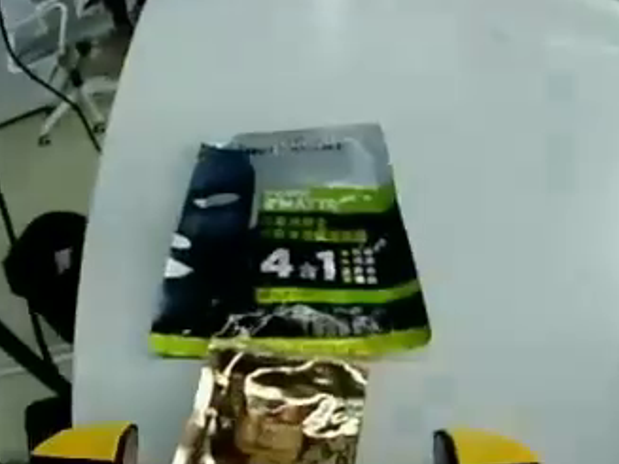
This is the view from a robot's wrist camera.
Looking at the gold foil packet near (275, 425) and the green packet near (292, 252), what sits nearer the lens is the gold foil packet.
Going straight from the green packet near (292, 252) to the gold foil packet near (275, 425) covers 0.081m.
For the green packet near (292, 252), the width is 0.116m.
